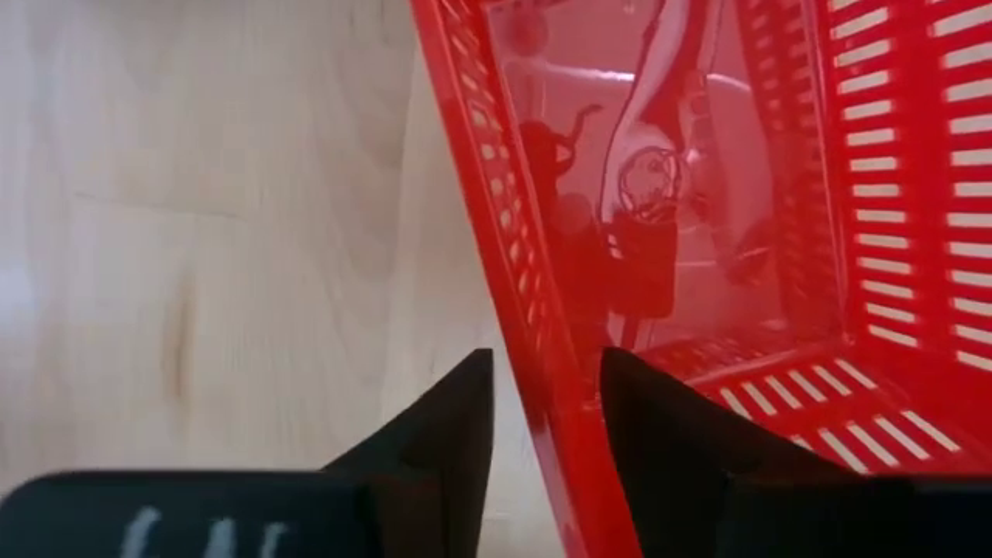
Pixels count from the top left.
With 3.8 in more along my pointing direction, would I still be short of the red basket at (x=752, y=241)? No
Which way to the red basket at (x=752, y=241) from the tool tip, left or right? Right, that's it.
